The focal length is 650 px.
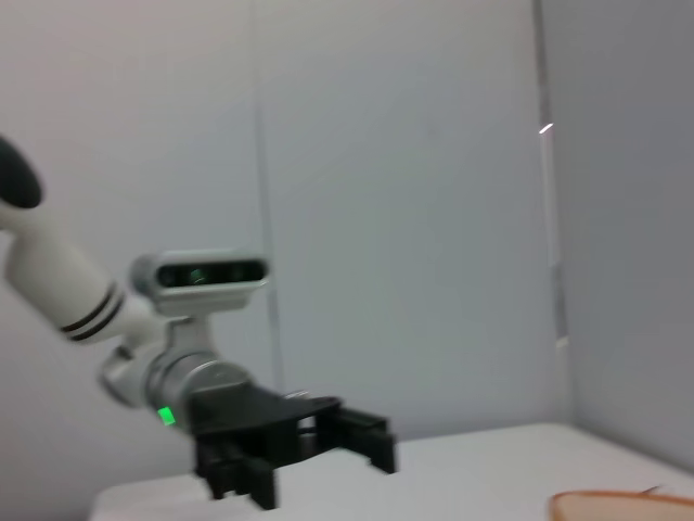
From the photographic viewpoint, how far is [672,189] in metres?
0.72

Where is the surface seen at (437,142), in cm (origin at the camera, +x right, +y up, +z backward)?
(11.8, 16.9, -93.3)

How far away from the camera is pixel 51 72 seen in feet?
2.63

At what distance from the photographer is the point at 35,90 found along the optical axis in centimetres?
79.7

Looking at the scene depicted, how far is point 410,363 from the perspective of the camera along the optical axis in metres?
0.93

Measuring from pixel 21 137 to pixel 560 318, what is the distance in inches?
30.28

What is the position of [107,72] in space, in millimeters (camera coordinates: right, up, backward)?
(-304, 234, -818)

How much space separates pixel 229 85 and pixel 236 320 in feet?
1.01

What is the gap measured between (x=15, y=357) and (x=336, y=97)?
51.9 cm

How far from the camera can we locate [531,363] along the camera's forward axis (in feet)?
3.19

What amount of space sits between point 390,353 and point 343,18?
464 mm

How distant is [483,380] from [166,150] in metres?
0.54

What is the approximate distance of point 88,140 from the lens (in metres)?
0.81

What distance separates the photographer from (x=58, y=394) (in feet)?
2.64

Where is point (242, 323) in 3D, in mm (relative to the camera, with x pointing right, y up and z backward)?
(-149, -82, -873)

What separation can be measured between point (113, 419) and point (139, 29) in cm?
48.6

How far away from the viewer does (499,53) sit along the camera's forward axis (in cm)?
95.0

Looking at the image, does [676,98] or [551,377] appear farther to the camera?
[551,377]

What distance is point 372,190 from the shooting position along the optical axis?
912mm

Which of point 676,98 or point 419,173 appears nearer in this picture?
point 676,98
